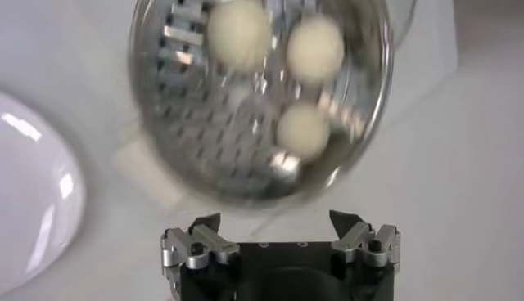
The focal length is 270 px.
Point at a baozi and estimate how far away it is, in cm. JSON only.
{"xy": [238, 33], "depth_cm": 26.4}
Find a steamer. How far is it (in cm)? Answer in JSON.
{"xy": [205, 106], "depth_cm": 32.4}
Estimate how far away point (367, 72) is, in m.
0.357
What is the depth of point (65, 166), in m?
0.393
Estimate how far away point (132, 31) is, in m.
0.211
